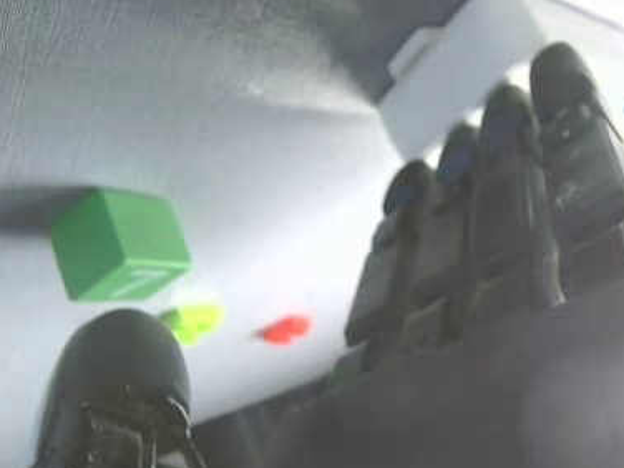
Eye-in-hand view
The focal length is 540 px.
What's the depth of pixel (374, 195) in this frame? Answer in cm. 28.5 centimetres or so.
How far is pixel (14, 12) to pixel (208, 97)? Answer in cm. I get 5.6 centimetres.
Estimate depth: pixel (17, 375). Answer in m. 0.316 metres from the camera.
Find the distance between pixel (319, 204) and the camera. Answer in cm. Looks like 27.1 centimetres.
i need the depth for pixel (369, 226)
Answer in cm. I'd say 32.2 centimetres.
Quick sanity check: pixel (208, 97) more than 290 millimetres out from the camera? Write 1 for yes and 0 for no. 0
